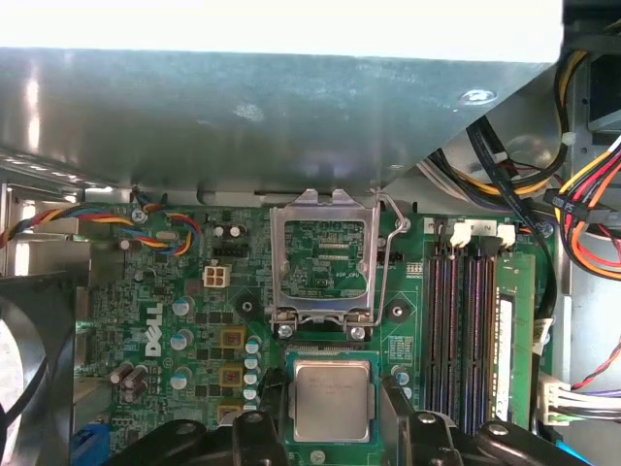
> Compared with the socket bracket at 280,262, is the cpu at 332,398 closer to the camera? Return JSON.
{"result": true}
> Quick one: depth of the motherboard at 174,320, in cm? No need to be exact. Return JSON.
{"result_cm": 19}
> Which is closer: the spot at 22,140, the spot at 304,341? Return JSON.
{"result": "spot at 22,140"}
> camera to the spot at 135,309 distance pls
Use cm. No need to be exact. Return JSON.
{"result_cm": 19}
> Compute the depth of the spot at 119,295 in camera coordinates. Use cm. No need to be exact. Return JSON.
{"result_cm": 19}
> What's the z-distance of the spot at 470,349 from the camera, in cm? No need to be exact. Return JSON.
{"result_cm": 19}
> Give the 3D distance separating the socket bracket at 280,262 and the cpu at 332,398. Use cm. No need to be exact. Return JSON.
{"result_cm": 7}
